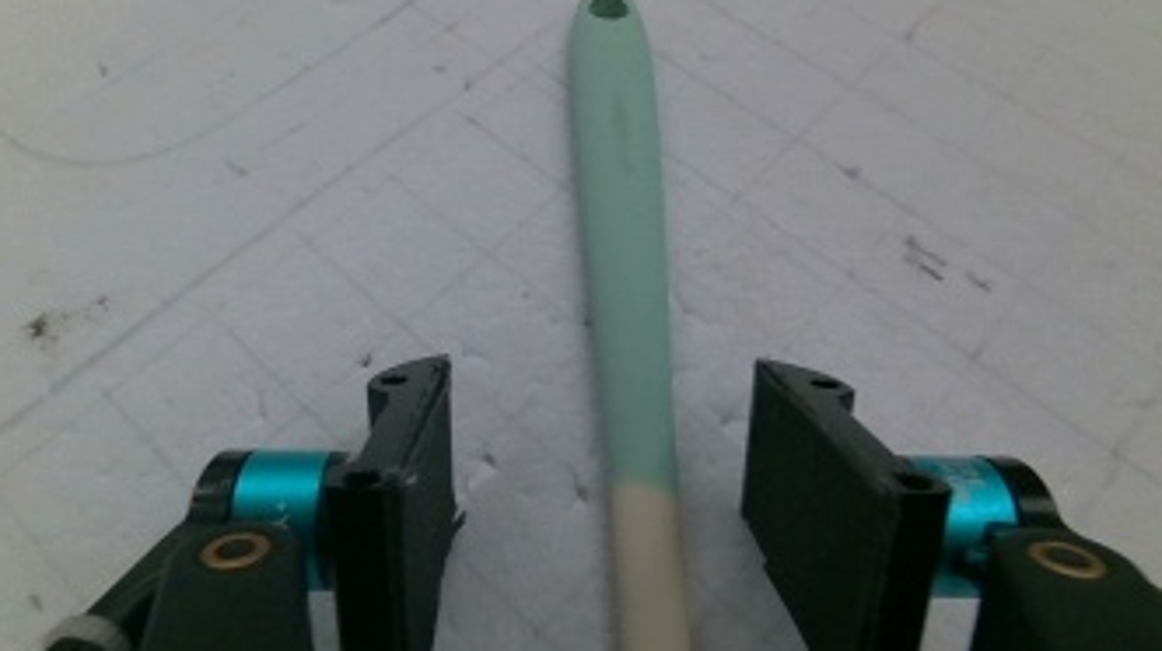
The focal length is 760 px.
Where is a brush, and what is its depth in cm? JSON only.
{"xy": [635, 369], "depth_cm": 11.8}
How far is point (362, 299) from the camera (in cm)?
12.7
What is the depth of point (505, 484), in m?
0.113
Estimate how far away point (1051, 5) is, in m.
0.163
